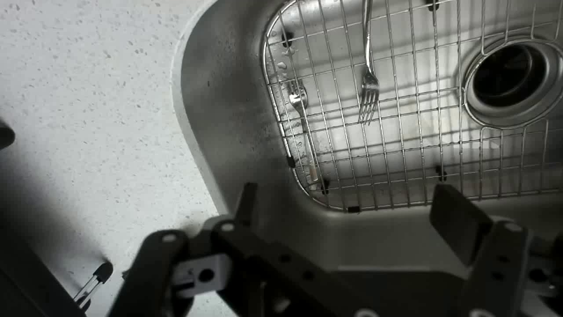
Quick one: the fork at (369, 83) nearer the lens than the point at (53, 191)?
No

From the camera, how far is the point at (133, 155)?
About 0.314 metres

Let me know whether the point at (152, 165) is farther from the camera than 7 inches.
Yes

